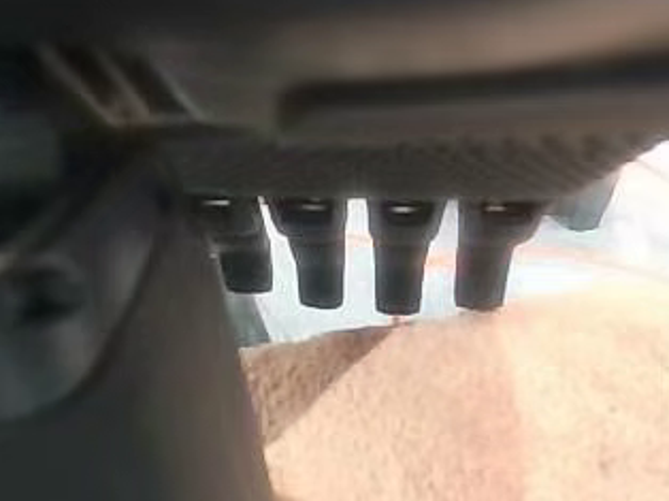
Question: How far back from the lens is point (11, 9)? Reply in plain English.
Answer: Its depth is about 0.054 m.

Question: From the camera, how far is point (482, 15)? Reply in plain English.
Answer: The depth is 0.052 m.

Question: In this picture, how far from the camera is point (393, 71)? Reply in plain English.
Answer: Somewhere near 0.055 m.

Question: Estimate depth: point (646, 43). Reply in plain English.
Answer: Around 0.054 m.

Question: Report the depth value at point (548, 82). Reply in plain English.
Answer: 0.056 m.

Question: What distance separates point (139, 363) from the camera? Reply in plain English.
Answer: That's 0.060 m.

Question: Work out how far point (452, 154) is from the camera's viewpoint. Reply in plain English.
Answer: It's 0.069 m away.

